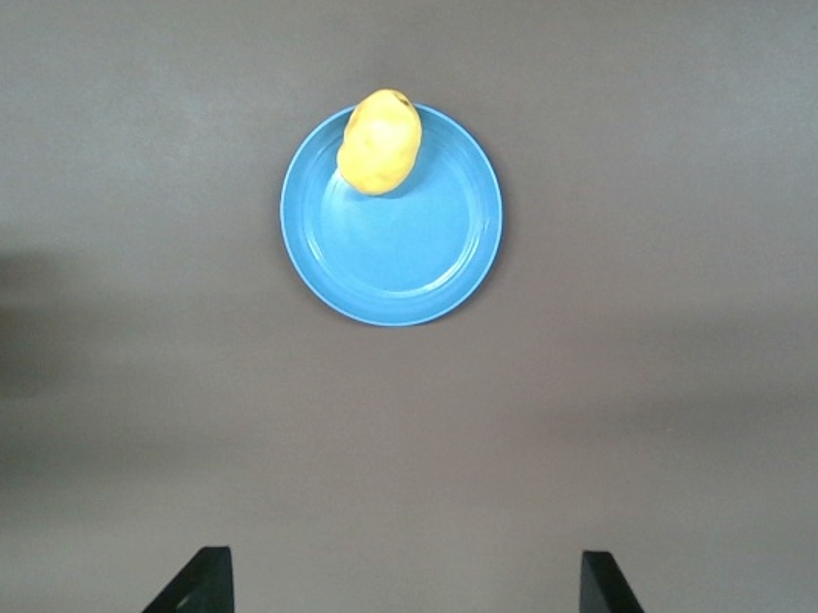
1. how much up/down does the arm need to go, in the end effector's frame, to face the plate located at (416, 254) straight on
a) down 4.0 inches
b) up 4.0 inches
b
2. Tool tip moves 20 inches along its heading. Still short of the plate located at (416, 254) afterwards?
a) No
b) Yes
a
